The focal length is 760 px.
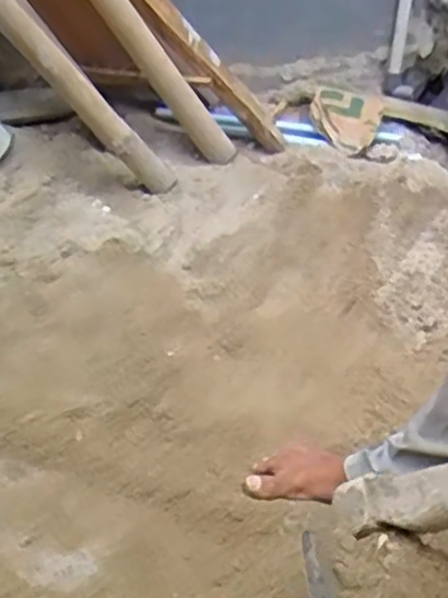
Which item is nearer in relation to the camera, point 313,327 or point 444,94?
point 313,327

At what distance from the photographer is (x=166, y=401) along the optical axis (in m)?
1.101

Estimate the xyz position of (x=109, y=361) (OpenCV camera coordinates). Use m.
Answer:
(-0.173, 0.095, 1.148)

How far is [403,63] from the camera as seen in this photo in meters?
1.768

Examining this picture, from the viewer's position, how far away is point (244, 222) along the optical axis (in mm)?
1468

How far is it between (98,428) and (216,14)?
0.947 metres

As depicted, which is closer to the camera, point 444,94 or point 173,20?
point 173,20

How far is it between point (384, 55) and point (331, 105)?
0.187m

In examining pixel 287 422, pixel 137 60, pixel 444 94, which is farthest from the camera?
pixel 444 94

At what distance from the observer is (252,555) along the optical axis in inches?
35.83

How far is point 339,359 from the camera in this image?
1.221m

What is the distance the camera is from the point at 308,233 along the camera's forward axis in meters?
1.454

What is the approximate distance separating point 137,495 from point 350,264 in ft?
2.061

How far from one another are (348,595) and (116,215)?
0.957 m

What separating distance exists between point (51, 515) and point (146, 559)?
135 mm

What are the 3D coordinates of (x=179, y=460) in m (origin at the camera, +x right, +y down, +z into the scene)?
(-0.060, 0.220, 1.018)

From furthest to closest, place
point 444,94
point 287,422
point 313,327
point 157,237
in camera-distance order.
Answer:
point 444,94
point 157,237
point 313,327
point 287,422

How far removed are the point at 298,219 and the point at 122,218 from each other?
1.099 feet

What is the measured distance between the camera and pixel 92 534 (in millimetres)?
929

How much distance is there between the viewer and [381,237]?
4.790 ft

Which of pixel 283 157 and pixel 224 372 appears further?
pixel 283 157

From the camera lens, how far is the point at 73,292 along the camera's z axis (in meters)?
1.289

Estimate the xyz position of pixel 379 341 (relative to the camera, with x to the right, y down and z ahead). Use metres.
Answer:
(0.256, 0.072, 1.259)
